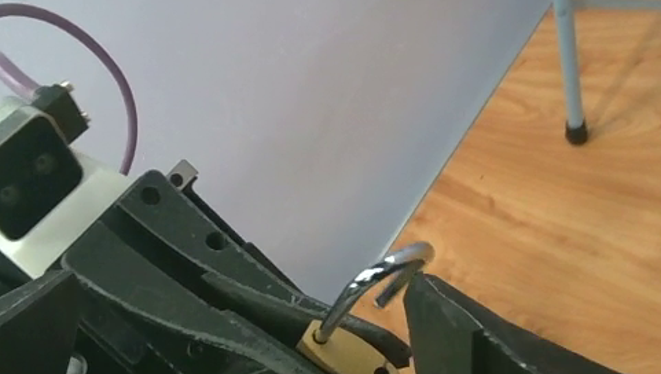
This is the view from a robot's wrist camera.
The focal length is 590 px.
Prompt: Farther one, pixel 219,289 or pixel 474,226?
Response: Pixel 474,226, I'd say.

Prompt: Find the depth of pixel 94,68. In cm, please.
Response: 66.1 cm or so.

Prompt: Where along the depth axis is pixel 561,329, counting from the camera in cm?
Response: 51.2 cm, roughly.

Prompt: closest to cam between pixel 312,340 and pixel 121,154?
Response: That would be pixel 312,340.

